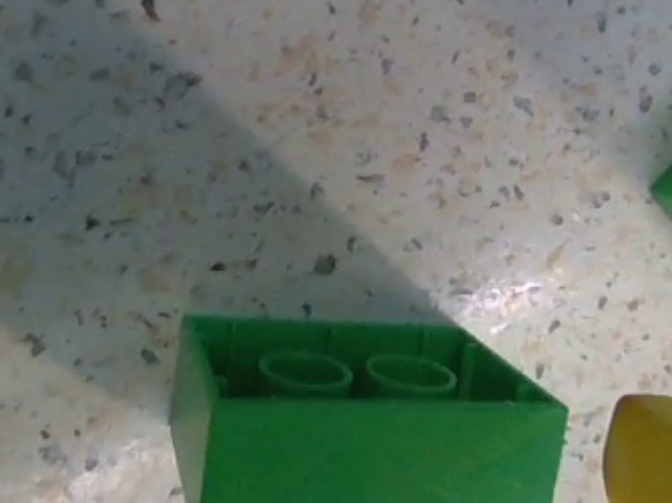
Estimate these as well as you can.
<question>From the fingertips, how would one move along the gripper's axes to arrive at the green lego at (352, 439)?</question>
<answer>right by 8 mm, down by 2 mm and forward by 2 mm</answer>
